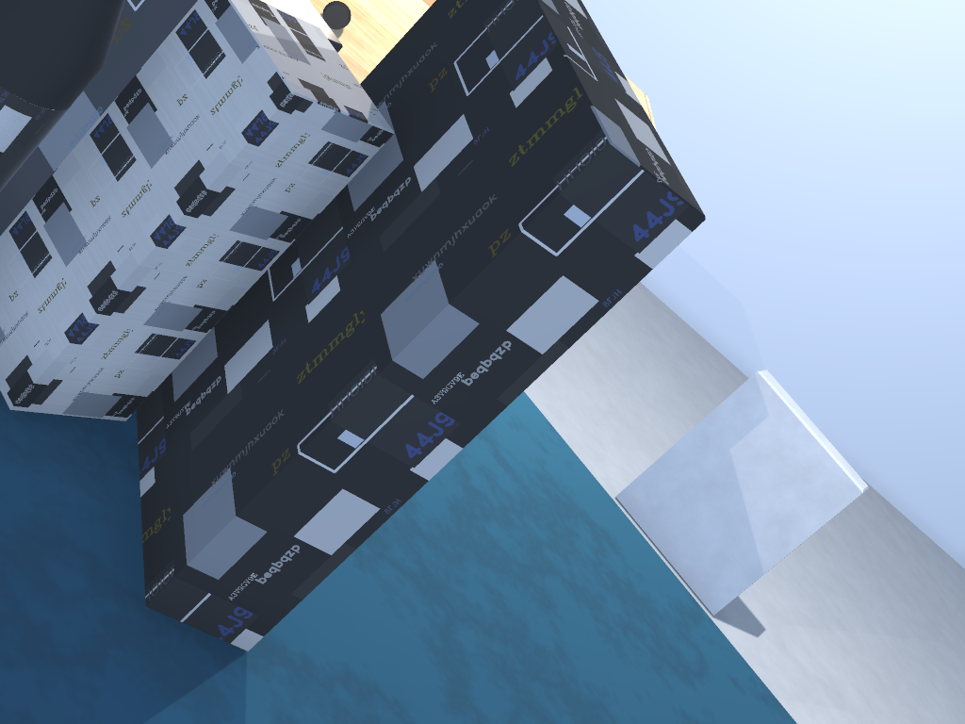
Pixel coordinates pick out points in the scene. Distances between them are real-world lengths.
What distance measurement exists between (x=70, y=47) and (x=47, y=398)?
0.520ft

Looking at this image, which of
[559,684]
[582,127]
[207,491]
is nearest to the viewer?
[582,127]

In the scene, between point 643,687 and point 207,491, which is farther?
point 643,687

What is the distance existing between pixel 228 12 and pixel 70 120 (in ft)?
0.494

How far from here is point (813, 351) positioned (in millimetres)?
4195

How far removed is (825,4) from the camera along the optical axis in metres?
3.777

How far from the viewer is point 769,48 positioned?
3.828 meters

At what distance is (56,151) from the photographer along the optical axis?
75.4 cm

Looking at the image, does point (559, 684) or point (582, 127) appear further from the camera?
point (559, 684)

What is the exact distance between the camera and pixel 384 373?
60.3 centimetres

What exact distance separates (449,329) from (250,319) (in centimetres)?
14.5

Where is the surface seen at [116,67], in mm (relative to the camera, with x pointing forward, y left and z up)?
(738, 173, 139)

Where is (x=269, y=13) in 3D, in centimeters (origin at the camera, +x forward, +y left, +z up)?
(66.2, 9.0, 14.7)

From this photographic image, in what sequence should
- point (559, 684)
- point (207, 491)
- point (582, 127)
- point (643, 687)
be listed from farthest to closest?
point (643, 687) > point (559, 684) > point (207, 491) > point (582, 127)

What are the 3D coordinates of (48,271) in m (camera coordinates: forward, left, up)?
(0.677, 0.188, 0.039)

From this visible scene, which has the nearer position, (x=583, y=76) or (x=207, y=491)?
(x=583, y=76)

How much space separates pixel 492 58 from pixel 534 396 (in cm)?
232.1

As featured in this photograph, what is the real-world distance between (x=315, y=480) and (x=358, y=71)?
0.996 meters

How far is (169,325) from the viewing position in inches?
27.39

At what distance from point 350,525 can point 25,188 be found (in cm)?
25.4

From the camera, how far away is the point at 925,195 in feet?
13.094

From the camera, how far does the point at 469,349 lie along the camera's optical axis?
0.604 m

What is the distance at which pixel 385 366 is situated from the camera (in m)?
0.601
